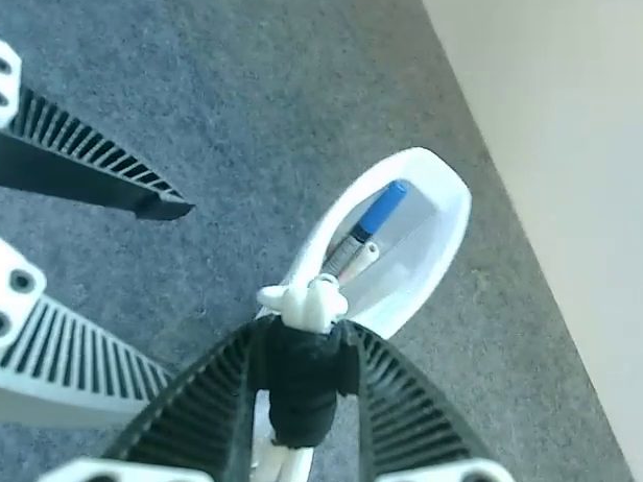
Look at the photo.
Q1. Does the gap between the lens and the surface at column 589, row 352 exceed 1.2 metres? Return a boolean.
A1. False

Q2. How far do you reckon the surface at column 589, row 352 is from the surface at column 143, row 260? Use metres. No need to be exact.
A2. Close to 0.45 metres.

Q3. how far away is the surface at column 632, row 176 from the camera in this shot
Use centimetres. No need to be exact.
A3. 42 centimetres.

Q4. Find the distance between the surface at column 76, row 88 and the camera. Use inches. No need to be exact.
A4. About 14 inches from the camera.

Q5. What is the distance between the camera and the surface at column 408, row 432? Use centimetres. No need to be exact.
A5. Maybe 8 centimetres.

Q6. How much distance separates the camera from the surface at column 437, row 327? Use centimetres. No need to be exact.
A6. Depth: 43 centimetres.

